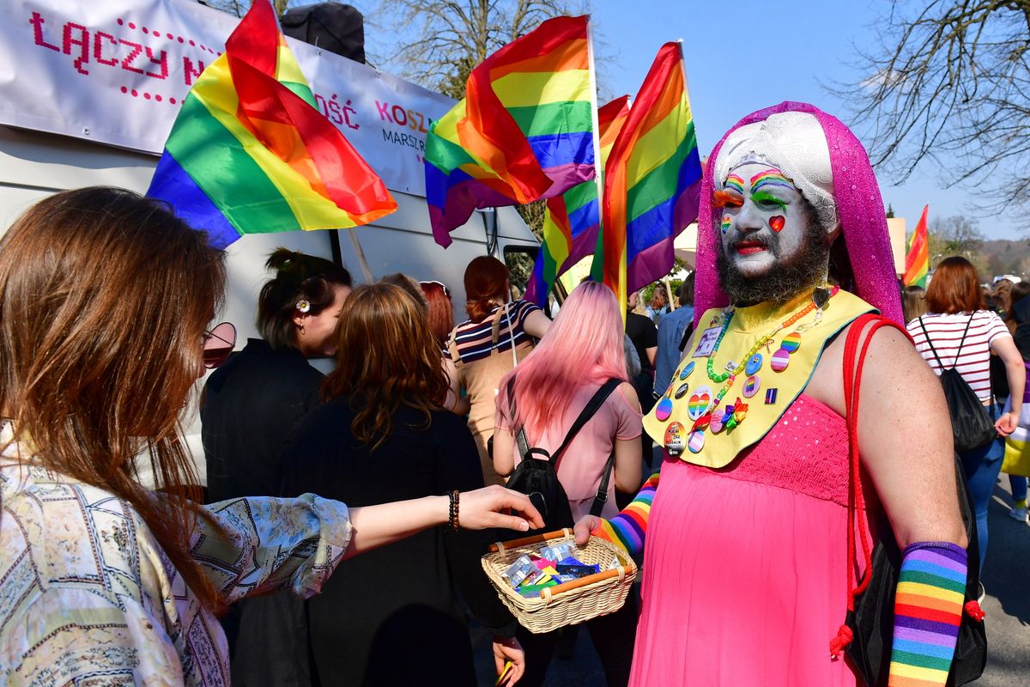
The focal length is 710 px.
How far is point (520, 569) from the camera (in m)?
1.900
